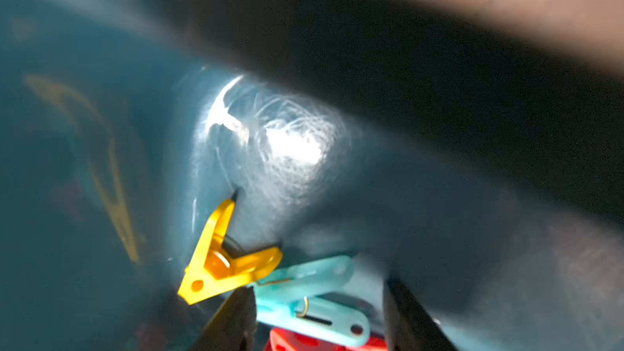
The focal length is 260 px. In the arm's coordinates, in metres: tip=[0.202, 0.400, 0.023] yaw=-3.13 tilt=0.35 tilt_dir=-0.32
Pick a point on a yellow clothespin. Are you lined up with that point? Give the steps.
Yellow clothespin: pixel (216, 273)
Where the gripper would land: (320, 297)
Offset right in the image ≈ -0.040 m
Offset up in the image ≈ 0.004 m
Image right, in the arm's axes = (cos(yaw), sin(yaw)) = (cos(-3.13), sin(-3.13)) = (-1.000, -0.012)
Image up, in the arm's axes = (-sin(yaw), cos(yaw)) = (0.012, -1.000)
Move = offset right * image right + offset up * image up = -0.040 * (-1.000, -0.012) + 0.004 * (0.012, -1.000) = (0.040, -0.004) m
Goal = tip + move = (0.202, 0.400) + (0.040, -0.004) = (0.242, 0.396) m
Length of the move = sqrt(0.040^2 + (-0.004)^2) = 0.040 m
Lined up (within 0.02 m)? 0.040 >= 0.02, so no
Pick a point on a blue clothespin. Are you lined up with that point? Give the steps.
Blue clothespin: pixel (291, 309)
Where the gripper would land: (320, 297)
Offset right in the image ≈ -0.010 m
Offset up in the image ≈ -0.008 m
Image right, in the arm's axes = (cos(yaw), sin(yaw)) = (cos(-3.13), sin(-3.13)) = (-1.000, -0.012)
Image up, in the arm's axes = (-sin(yaw), cos(yaw)) = (0.012, -1.000)
Move = offset right * image right + offset up * image up = -0.010 * (-1.000, -0.012) + (-0.008) * (0.012, -1.000) = (0.010, 0.008) m
Goal = tip + move = (0.202, 0.400) + (0.010, 0.008) = (0.212, 0.408) m
Length of the move = sqrt(0.010^2 + 0.008^2) = 0.013 m
Lined up (within 0.02 m)? 0.013 < 0.02, so yes
